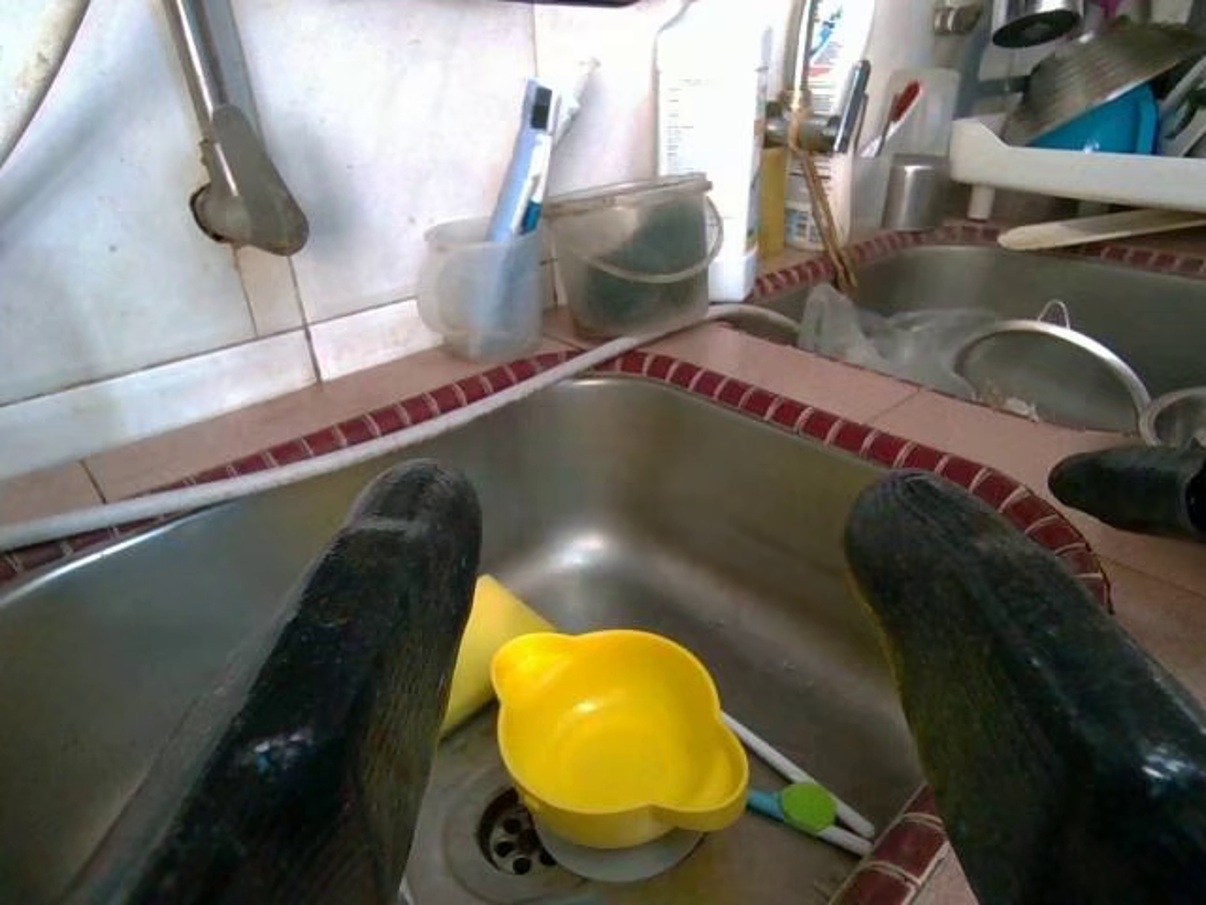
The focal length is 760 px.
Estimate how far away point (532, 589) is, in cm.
51.5
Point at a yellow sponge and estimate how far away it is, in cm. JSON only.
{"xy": [500, 617], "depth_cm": 46.4}
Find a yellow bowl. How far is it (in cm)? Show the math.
Location: (622, 755)
Edges: (501, 748), (724, 726)
Apparent size = sqrt((724 - 501)**2 + (748 - 726)**2) = 224 px
True size ~ 10.5 cm
Distance = focal length * true size / apparent size = 760 * 10.5 / 224 = 35.6 cm
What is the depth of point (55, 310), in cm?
37.0
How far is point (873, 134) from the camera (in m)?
0.728
